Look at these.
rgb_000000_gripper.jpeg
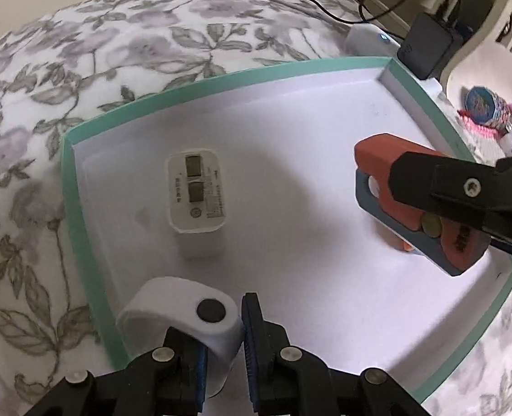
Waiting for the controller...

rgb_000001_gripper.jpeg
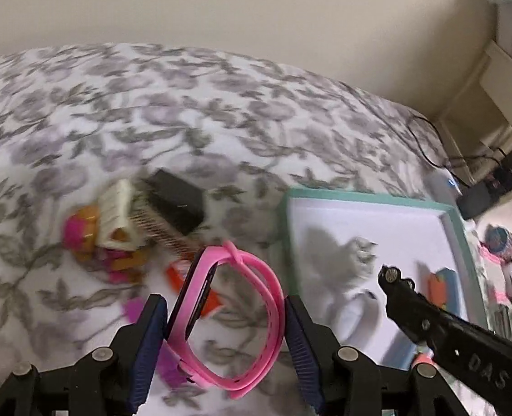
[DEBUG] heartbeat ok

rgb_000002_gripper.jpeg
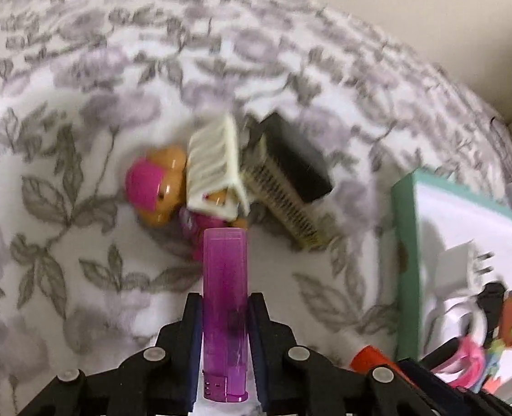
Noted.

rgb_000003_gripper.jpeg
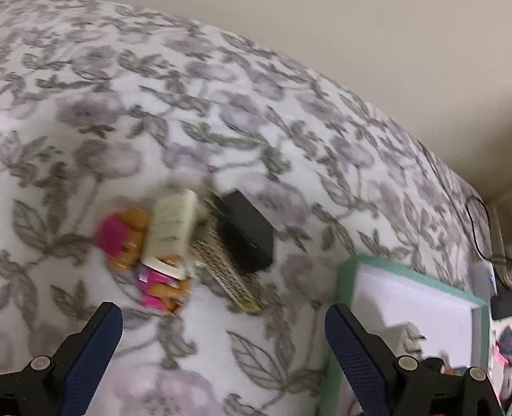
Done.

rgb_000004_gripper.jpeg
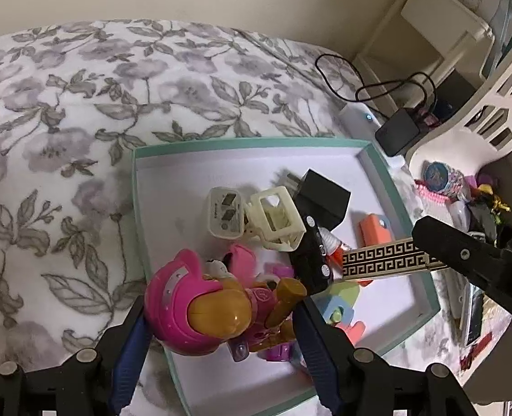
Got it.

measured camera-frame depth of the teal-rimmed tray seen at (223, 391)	7 inches
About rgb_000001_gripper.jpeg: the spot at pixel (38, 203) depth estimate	9 inches
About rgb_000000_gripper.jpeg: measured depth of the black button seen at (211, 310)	4 inches
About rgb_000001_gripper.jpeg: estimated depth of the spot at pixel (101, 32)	15 inches
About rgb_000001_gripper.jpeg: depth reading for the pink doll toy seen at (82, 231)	8 inches
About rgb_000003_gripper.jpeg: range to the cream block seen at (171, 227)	7 inches
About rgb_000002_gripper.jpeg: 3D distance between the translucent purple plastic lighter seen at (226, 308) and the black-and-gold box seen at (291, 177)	4 inches
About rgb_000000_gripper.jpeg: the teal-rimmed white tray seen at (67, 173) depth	5 inches
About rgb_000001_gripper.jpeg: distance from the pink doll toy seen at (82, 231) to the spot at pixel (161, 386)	5 inches
